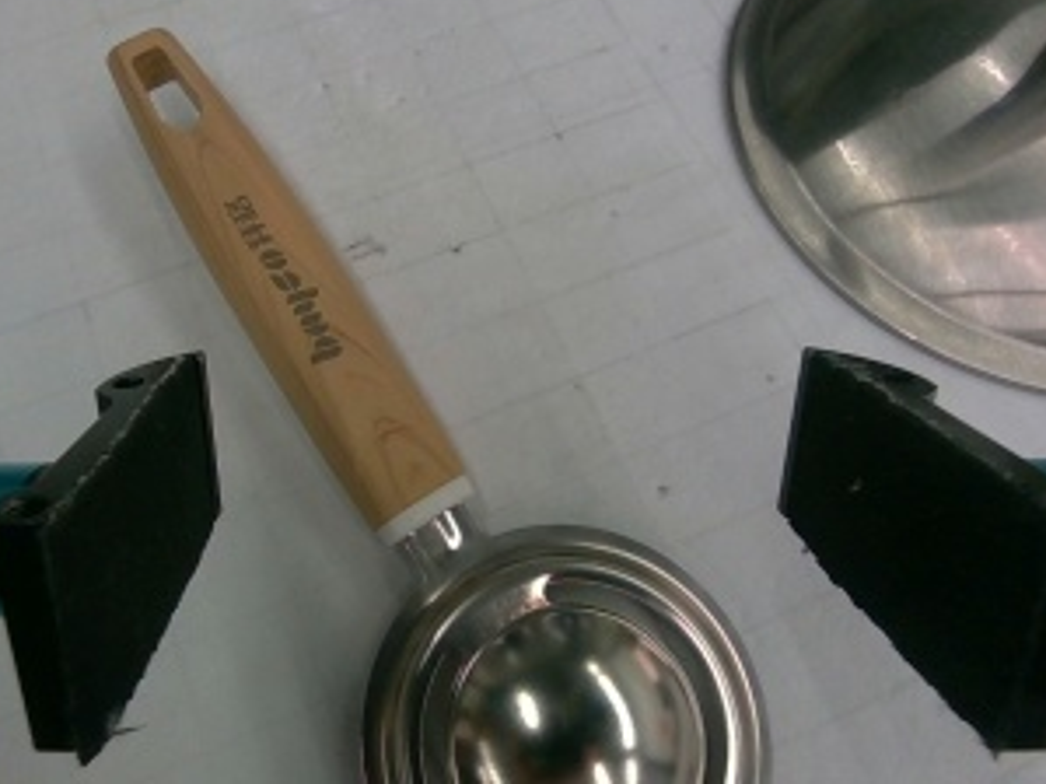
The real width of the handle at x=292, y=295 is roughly 2.1 cm.
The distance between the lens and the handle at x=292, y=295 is 14.5 cm.
